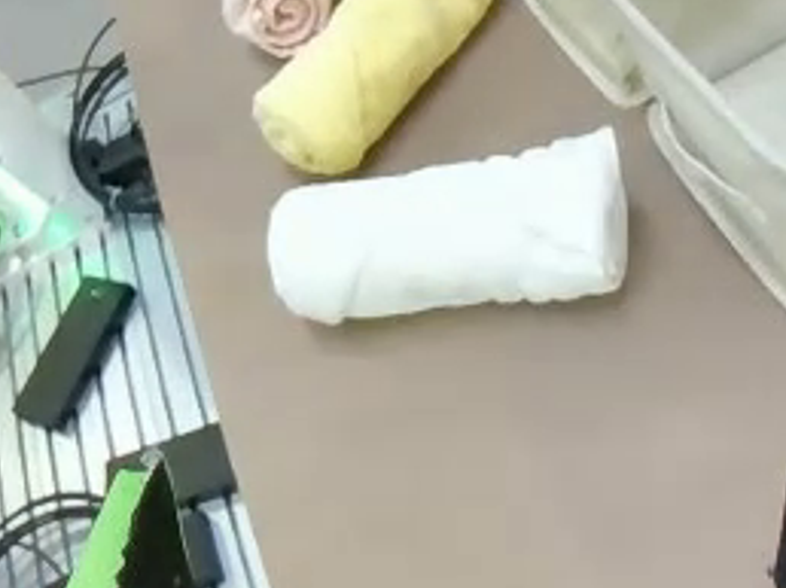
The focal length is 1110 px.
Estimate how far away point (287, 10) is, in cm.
83.7
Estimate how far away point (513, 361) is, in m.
0.640
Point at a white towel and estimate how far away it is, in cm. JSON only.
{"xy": [513, 226], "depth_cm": 60.8}
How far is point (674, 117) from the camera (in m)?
0.615
